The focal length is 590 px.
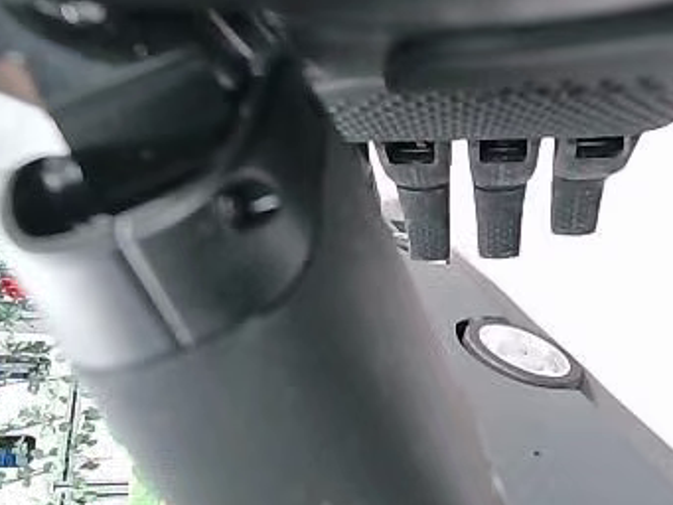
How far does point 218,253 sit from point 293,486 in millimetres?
27

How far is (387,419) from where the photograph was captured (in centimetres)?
6.6

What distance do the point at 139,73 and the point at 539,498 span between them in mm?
628

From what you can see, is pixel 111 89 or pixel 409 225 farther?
pixel 409 225

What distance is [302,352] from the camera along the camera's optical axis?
6.0 cm

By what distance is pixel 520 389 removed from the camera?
805 mm

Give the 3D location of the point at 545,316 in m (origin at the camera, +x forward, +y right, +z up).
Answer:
(0.950, 0.350, -0.106)

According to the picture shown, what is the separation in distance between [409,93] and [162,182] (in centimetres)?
3.0

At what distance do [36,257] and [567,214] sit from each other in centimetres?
12.6

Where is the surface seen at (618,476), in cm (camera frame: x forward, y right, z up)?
(64.7, 33.6, -26.8)

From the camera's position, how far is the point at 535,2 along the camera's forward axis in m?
0.051

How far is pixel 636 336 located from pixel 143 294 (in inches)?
33.37

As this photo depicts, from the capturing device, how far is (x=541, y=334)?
95.3 centimetres

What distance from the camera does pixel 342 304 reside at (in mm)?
62

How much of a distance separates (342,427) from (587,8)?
4.7cm

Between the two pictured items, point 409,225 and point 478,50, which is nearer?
point 478,50

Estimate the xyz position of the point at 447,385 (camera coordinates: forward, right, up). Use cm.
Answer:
(7.4, 1.4, -1.7)

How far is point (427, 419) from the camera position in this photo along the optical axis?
7.0cm

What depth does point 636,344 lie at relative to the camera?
0.772 m

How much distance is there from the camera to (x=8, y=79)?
5.9 centimetres

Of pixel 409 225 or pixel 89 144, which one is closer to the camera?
pixel 89 144
